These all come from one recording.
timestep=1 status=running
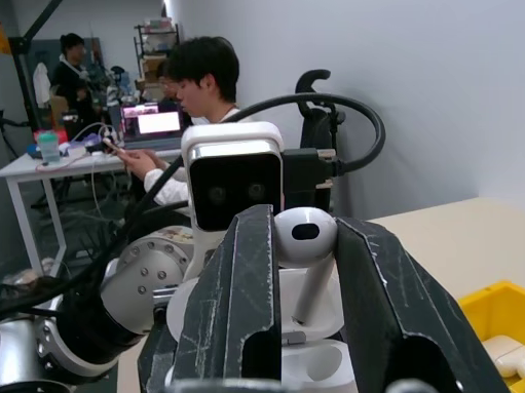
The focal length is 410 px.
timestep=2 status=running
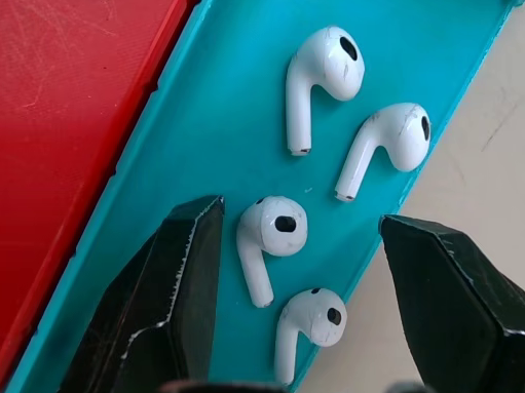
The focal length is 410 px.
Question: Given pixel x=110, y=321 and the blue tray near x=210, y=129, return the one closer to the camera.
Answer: pixel x=110, y=321

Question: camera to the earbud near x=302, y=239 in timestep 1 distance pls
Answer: 10.0 centimeters

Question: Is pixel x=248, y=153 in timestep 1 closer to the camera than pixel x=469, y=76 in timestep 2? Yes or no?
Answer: no

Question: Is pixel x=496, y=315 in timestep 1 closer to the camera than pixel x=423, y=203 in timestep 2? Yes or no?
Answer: no

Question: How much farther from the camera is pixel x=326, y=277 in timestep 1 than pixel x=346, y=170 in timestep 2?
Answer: 2.1 centimeters

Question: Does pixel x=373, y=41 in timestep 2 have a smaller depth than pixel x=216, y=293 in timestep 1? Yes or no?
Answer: no

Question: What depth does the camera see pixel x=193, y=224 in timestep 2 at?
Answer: 8.2 centimeters

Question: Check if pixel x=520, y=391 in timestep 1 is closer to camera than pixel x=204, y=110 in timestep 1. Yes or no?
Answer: yes

